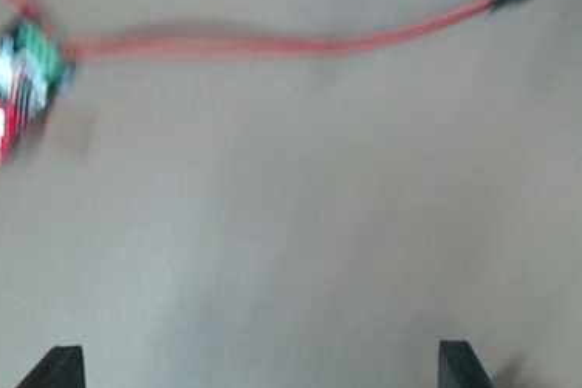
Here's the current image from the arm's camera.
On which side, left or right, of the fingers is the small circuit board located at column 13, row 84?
Left.
